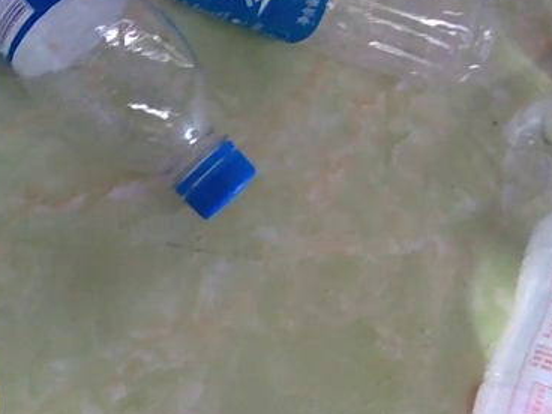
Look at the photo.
How much more must the gripper move forward for its fingers to be level with the blue-capped bottle at column 107, row 63?
0.139 m
Please report the left/right offset of the blue-capped bottle at column 107, row 63 from the gripper.
0.065 m left
